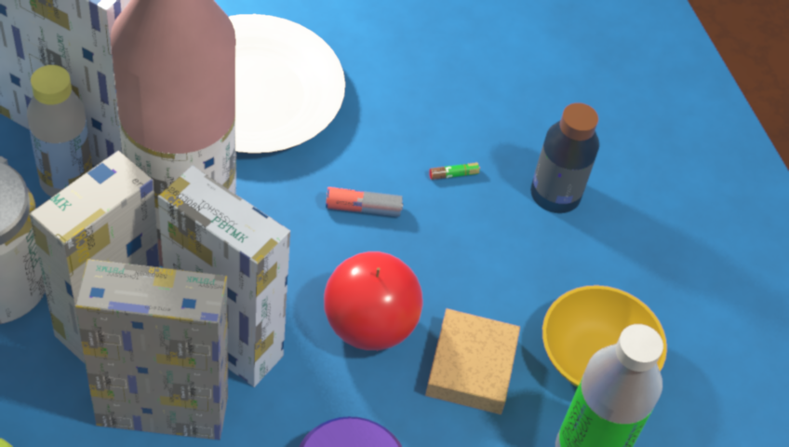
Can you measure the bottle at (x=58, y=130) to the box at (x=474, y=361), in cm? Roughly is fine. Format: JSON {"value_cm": 38}
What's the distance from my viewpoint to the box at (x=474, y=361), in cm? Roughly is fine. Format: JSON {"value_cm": 107}
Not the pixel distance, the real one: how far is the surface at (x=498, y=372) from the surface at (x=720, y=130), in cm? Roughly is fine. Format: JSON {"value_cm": 36}
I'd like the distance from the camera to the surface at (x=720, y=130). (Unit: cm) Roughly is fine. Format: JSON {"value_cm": 127}
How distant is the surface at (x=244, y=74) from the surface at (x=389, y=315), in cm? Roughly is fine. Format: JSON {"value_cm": 32}
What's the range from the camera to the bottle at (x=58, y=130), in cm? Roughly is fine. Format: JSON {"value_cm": 108}
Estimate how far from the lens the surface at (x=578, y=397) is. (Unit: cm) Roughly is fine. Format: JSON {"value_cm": 99}
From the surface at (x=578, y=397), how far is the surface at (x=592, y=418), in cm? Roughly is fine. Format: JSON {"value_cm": 2}
